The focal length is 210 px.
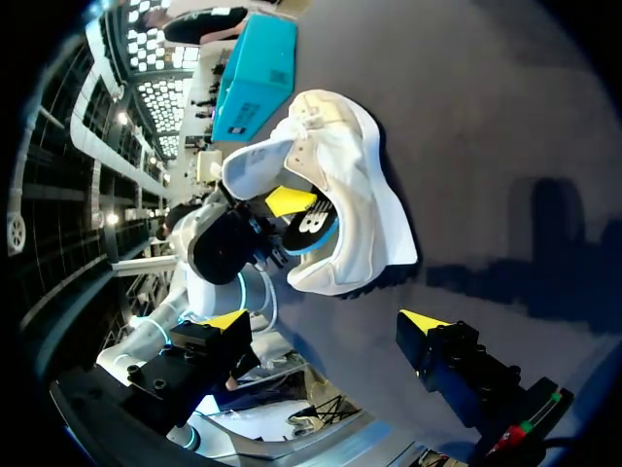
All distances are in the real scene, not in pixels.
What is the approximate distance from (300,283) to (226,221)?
4.87 inches

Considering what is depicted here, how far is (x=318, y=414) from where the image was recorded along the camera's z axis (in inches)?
60.62

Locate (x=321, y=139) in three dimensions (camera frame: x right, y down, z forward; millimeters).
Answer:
(-3, -95, 180)

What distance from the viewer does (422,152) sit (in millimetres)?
180

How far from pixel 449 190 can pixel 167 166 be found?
333.12 inches

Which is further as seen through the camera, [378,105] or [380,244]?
[378,105]

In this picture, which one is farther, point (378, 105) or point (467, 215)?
point (378, 105)

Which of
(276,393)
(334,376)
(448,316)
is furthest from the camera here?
(276,393)

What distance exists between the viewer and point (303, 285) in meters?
0.17

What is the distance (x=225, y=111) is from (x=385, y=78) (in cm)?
41.5

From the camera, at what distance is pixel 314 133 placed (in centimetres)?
18.1

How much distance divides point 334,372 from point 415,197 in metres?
0.35

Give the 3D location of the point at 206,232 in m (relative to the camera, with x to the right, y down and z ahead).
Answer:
(-0.134, -0.008, 0.204)

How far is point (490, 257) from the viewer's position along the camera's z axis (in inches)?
5.33

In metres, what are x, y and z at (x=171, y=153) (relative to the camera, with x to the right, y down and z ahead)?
(-5.678, -3.191, 5.521)

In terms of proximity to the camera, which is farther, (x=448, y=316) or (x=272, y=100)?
(x=272, y=100)

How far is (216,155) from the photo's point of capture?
231.8 cm

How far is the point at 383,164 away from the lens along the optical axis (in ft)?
0.73

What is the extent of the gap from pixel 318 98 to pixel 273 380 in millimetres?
2977

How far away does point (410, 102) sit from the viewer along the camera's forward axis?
0.578ft

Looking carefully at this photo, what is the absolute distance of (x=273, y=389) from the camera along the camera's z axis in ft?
7.26

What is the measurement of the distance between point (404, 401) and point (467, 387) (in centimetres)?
27.5

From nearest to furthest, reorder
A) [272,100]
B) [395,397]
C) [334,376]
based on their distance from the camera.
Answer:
1. [395,397]
2. [334,376]
3. [272,100]
